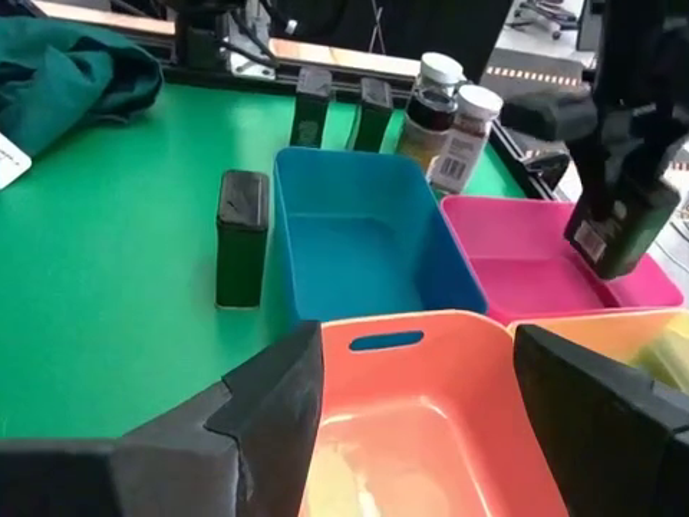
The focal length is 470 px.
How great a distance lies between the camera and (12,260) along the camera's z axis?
34.1cm

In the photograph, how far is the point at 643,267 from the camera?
37.8cm

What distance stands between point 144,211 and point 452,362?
27.7cm

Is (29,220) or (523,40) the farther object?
(523,40)

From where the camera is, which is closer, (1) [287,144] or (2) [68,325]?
(2) [68,325]

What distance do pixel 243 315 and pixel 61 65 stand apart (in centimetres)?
27.5

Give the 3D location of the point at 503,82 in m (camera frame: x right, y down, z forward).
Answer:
(1.151, -1.271, 3.295)

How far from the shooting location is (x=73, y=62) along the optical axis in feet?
1.407

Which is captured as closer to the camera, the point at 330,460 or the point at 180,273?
the point at 330,460

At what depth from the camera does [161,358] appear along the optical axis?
1.016ft

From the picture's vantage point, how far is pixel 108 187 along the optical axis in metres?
0.411

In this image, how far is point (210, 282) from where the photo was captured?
1.183 ft

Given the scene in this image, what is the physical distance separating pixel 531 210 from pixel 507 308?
0.299ft

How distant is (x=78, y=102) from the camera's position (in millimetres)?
423

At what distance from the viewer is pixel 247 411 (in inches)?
2.63

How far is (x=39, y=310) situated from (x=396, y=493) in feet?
0.838

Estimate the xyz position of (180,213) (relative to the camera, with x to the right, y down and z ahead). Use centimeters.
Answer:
(-13.8, -3.8, 40.7)
